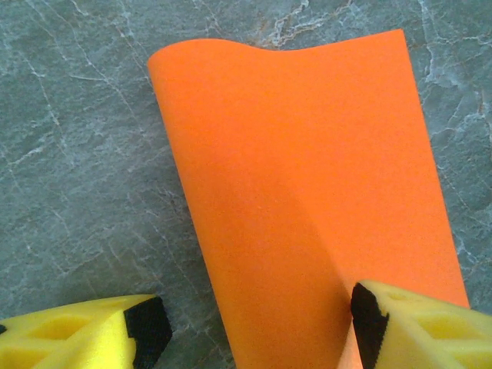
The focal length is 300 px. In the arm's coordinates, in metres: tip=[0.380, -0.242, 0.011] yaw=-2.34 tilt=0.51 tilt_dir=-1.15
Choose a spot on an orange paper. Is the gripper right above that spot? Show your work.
Orange paper: pixel (301, 147)
Where the gripper would land: (246, 297)
Offset right in the picture ≈ 0.017 m
Offset up in the picture ≈ 0.046 m
Picture right, in the arm's axes = (cos(yaw), sin(yaw)) = (cos(-2.34), sin(-2.34)) = (-0.696, -0.718)
Picture up, in the arm's axes = (-sin(yaw), cos(yaw)) = (0.718, -0.696)
Move = offset right × picture right + offset up × picture up = 0.017 × (-0.696, -0.718) + 0.046 × (0.718, -0.696) = (0.021, -0.044) m
Target = tip + move = (0.380, -0.242) + (0.021, -0.044) = (0.401, -0.286) m
Length of the move = √(0.021² + (-0.044)²) = 0.049 m
Lined up (within 0.02 m)? 0.049 ≥ 0.02, so no
